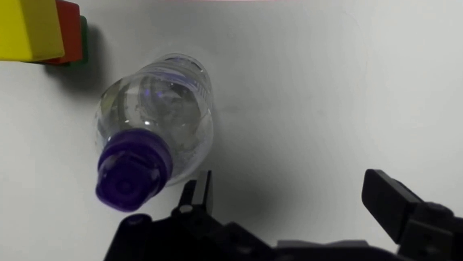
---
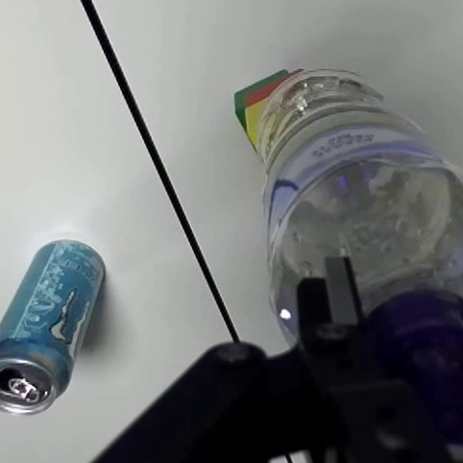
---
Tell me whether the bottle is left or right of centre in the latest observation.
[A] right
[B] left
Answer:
[A]
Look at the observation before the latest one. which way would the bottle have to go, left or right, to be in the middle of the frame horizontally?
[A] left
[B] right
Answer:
[B]
